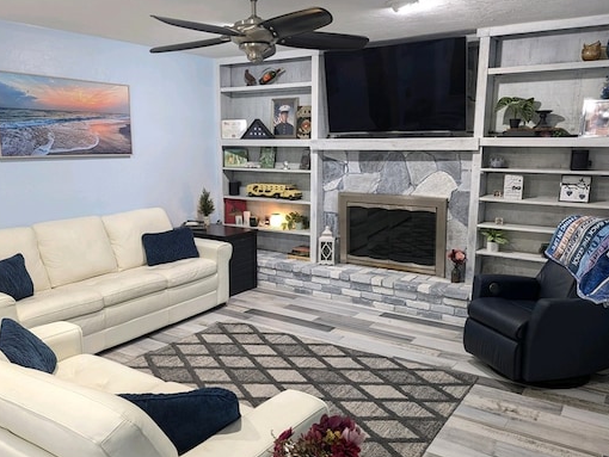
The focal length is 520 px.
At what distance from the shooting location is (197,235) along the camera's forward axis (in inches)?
212

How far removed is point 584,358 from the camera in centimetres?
337

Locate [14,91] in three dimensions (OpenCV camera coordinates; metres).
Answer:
(-2.33, -1.10, 4.12)

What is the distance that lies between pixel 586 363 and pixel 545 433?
733 millimetres

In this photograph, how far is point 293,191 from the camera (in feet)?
19.1

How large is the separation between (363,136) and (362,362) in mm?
2455

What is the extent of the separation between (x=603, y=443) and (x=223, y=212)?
4532 millimetres

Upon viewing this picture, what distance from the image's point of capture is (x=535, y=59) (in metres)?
4.43

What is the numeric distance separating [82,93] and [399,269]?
3450mm

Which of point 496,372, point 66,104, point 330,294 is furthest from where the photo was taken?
point 330,294

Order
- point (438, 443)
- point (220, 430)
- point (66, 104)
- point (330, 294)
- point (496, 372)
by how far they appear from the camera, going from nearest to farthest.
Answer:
1. point (220, 430)
2. point (438, 443)
3. point (496, 372)
4. point (66, 104)
5. point (330, 294)

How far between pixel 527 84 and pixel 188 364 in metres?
3.65

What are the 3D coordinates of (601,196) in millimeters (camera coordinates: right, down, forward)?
(2435, -263, 4296)

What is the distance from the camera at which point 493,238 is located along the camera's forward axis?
463cm

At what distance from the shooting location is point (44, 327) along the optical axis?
282 centimetres

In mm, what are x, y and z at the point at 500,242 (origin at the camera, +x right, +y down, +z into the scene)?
(1744, 129, 4619)

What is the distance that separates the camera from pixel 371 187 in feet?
17.8

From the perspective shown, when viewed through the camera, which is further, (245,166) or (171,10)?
(245,166)

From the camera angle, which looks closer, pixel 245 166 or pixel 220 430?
pixel 220 430

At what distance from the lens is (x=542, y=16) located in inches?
156

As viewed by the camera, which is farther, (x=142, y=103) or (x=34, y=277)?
(x=142, y=103)

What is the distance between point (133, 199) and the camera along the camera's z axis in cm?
523

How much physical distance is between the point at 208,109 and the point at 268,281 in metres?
2.13
